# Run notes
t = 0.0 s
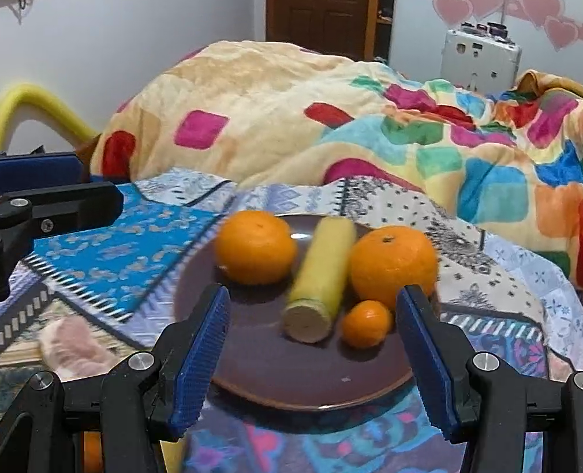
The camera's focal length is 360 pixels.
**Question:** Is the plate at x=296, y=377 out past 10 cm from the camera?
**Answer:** Yes.

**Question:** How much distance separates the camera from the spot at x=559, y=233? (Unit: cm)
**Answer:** 41.2 cm.

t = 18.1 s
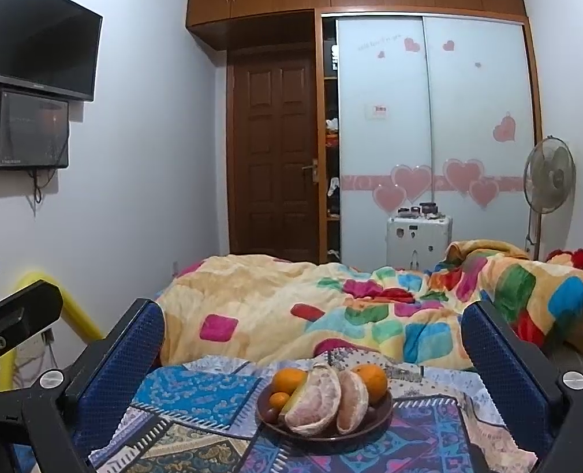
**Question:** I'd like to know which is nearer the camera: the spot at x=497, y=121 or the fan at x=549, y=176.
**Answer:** The fan at x=549, y=176.

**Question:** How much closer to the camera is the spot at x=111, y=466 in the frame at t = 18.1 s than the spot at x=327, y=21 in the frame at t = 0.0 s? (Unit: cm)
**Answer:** 193.2 cm.

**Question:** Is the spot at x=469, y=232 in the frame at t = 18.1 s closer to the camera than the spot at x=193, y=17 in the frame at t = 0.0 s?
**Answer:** No.

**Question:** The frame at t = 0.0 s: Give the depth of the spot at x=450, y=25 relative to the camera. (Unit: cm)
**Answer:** 154.1 cm.

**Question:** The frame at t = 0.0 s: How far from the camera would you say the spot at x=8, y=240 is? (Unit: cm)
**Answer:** 8.2 cm.

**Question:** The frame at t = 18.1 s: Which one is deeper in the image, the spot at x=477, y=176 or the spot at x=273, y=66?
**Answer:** The spot at x=273, y=66.

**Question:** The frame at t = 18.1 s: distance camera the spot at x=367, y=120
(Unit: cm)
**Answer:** 221.9 cm.

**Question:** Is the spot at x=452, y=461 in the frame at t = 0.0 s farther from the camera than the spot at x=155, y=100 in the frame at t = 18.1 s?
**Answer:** No.

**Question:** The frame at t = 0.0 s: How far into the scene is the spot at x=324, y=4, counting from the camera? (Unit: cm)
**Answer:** 219.6 cm.

